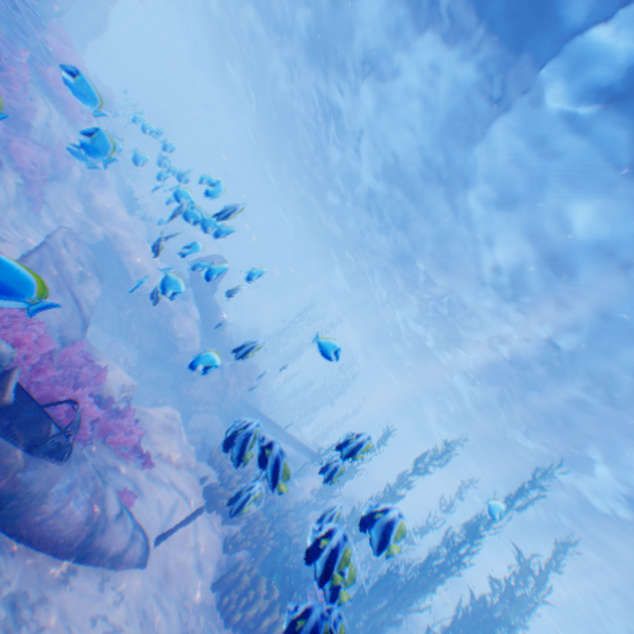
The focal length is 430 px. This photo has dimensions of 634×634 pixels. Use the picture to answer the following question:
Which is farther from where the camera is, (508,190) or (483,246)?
(483,246)

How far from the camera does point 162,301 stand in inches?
791

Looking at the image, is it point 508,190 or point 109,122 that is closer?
point 508,190

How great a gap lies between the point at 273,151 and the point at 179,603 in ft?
129

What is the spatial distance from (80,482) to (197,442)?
804 centimetres

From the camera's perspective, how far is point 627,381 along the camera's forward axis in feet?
45.2

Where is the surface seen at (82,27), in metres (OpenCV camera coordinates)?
(-14.50, -18.06, 25.96)

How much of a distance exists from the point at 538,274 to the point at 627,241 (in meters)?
4.27

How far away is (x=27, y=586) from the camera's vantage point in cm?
551

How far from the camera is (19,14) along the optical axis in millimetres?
12818

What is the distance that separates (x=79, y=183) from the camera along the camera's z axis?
59.6ft

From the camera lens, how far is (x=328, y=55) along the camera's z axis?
64.1 feet

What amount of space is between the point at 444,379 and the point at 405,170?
1840 centimetres

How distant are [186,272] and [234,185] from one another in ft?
116

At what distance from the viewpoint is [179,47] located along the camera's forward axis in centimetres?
5686

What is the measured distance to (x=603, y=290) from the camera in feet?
40.4

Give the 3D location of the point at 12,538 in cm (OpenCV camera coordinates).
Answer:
(-355, 255, 565)

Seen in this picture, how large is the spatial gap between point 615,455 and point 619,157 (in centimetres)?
1304

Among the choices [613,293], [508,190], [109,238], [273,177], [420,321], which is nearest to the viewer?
[613,293]

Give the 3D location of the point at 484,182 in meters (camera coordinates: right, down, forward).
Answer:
(6.01, -4.83, 14.42)

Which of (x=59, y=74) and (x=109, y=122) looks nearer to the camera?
(x=59, y=74)

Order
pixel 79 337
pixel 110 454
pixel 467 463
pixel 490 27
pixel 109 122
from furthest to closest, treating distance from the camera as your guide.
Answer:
1. pixel 467 463
2. pixel 109 122
3. pixel 490 27
4. pixel 79 337
5. pixel 110 454

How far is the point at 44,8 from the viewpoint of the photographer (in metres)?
16.5
